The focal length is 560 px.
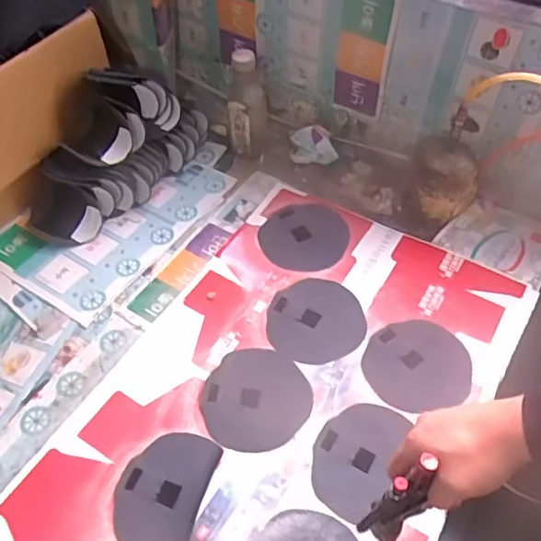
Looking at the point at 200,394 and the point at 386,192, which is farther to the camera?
the point at 386,192

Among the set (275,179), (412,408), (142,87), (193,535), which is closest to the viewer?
(193,535)

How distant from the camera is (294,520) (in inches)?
26.19

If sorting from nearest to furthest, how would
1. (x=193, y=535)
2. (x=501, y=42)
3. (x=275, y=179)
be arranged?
(x=193, y=535) < (x=501, y=42) < (x=275, y=179)

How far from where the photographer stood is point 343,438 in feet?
2.393

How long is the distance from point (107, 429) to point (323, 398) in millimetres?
291

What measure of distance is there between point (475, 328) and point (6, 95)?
31.82 inches

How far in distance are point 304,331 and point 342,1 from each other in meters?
0.562

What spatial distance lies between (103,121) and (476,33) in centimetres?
64.6

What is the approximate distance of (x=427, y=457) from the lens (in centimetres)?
46.3

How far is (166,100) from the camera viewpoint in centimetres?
98.8

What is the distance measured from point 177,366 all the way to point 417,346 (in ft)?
1.139

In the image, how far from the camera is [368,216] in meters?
1.000

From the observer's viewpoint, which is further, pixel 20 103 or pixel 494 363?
pixel 20 103

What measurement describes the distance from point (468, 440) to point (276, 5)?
2.813ft

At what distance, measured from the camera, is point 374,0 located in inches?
36.21

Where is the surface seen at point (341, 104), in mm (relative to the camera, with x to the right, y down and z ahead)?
(138, -321, 1091)

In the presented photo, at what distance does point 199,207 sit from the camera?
1030 millimetres

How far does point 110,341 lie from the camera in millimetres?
844

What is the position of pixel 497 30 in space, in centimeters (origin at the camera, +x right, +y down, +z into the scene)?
(33.7, -35.6, 83.7)

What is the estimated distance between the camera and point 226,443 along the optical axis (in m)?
0.731

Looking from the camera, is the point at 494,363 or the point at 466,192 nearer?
the point at 494,363

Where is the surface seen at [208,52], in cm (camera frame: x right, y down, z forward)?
(-13.3, -46.6, 120.7)
